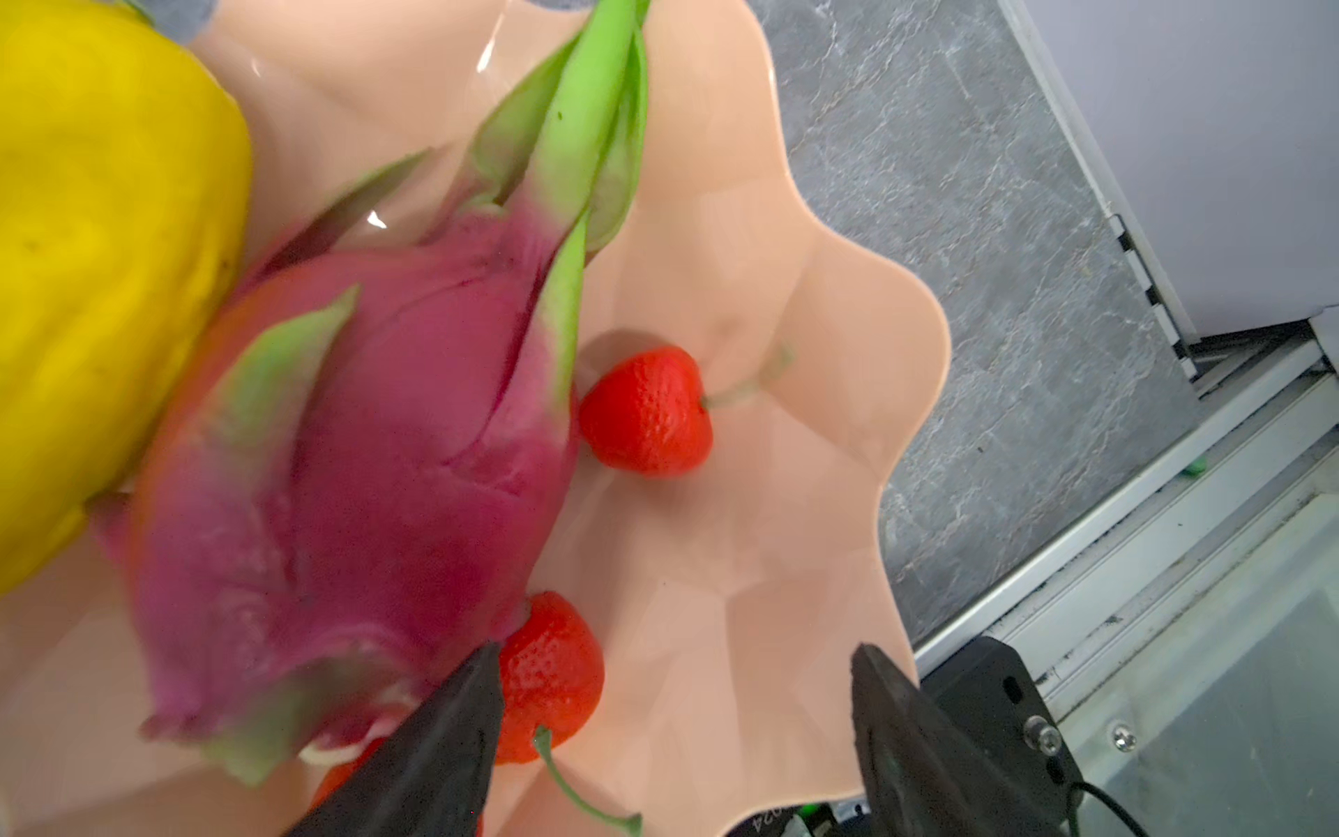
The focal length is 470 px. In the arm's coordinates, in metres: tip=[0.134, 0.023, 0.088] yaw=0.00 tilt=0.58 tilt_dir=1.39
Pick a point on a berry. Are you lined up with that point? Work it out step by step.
Berry: at (555, 670)
Spot straight below the gripper: (650, 587)
Error right in the image ≈ -0.026 m
Error up in the image ≈ -0.010 m
Image right, in the arm's axes = (cos(yaw), sin(yaw)) = (cos(0.00), sin(0.00)) = (1.000, 0.000)
Image up, in the arm's axes = (-sin(yaw), cos(yaw)) = (0.000, 1.000)
Move = error right * image right + error up * image up = -0.026 * (1.000, 0.000) + (-0.010) * (0.000, 1.000) = (-0.026, -0.010) m
Target = tip + move = (0.134, 0.023) + (-0.026, -0.010) = (0.108, 0.013) m
Length of the move = sqrt((-0.026)^2 + (-0.010)^2) = 0.028 m
Lined up (within 0.02 m)? 0.028 >= 0.02, so no
